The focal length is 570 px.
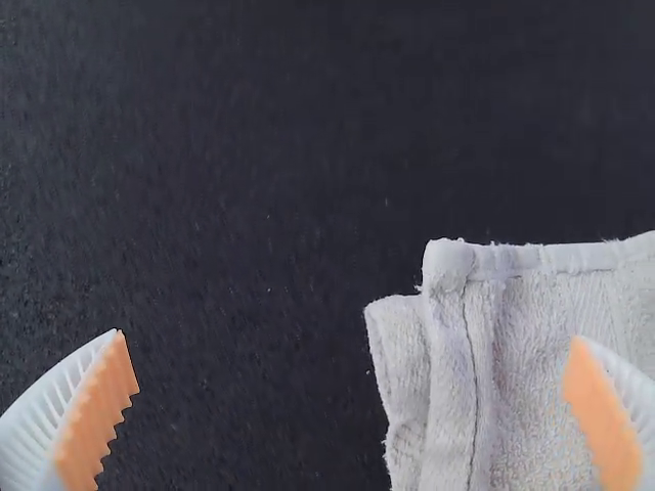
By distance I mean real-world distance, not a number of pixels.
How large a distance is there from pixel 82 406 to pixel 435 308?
0.120 m

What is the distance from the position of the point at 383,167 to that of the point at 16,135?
0.172m

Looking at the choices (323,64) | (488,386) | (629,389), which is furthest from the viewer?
(323,64)

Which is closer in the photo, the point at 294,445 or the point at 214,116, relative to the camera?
the point at 294,445

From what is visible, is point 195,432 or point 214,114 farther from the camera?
point 214,114

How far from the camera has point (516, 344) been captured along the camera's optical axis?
182mm

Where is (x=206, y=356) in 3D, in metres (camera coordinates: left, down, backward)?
(0.052, 0.036, -0.193)

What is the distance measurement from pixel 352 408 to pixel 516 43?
182mm

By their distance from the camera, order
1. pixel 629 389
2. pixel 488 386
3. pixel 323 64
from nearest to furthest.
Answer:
pixel 629 389 → pixel 488 386 → pixel 323 64

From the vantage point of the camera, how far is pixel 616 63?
247 millimetres

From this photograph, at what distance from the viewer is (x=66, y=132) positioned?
216 mm

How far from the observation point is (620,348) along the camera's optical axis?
0.183 metres

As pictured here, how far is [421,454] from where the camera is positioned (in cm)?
18.0

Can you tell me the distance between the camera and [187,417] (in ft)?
0.608

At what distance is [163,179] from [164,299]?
49 mm

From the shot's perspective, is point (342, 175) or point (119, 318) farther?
point (342, 175)

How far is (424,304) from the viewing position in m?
0.187

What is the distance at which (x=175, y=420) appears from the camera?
0.185m

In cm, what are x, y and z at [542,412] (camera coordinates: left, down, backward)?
(-6.4, 5.3, -17.6)

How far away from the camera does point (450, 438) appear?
171 millimetres

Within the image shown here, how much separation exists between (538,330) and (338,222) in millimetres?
84

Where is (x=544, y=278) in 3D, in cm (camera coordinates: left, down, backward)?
(-6.8, 0.8, -18.9)

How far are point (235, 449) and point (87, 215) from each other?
0.110 m
